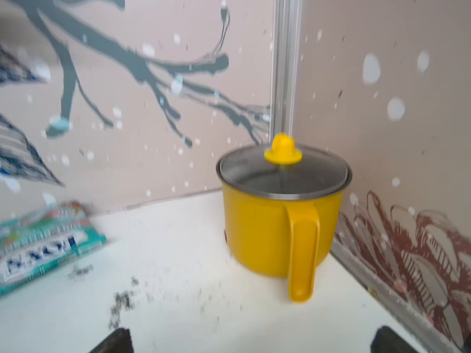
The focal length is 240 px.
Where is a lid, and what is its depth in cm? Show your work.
Position in the image: (281, 171)
Edges: (223, 155), (350, 181)
Size in the image = √((350 - 223)² + (181 - 155)²) = 130 px
Actual size ≈ 16.8 cm
Distance from the camera = focal length · actual size / size in the image = 240 · 16.8 / 130 = 31.0 cm
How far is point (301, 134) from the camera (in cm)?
50.4
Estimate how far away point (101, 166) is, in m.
0.458
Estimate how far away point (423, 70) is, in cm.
25.2
